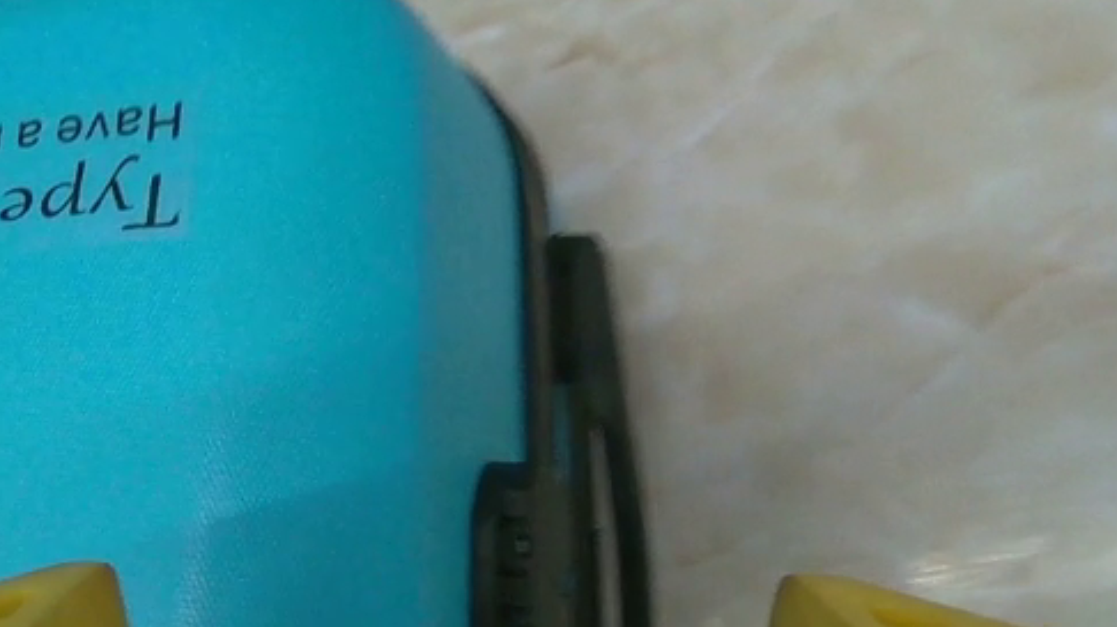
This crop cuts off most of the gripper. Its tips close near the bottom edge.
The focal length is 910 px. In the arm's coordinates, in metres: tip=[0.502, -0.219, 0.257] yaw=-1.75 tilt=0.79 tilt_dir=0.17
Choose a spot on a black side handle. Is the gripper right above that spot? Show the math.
Black side handle: pixel (633, 543)
Spot straight below the gripper: (652, 567)
Gap right in the image: about -0.005 m
Gap up in the image: about 0.007 m
Image right, in the arm's axes = (cos(yaw), sin(yaw)) = (cos(-1.75), sin(-1.75)) = (-0.178, -0.984)
Image up, in the arm's axes = (-sin(yaw), cos(yaw)) = (0.984, -0.178)
Move = gap right * image right + gap up * image up = -0.005 * (-0.178, -0.984) + 0.007 * (0.984, -0.178) = (0.008, 0.004) m
New position = tip + move = (0.502, -0.219) + (0.008, 0.004) = (0.510, -0.215) m
Distance to move = sqrt(0.008^2 + 0.004^2) = 0.009 m
Lined up (within 0.02 m)? 0.009 < 0.02, so yes
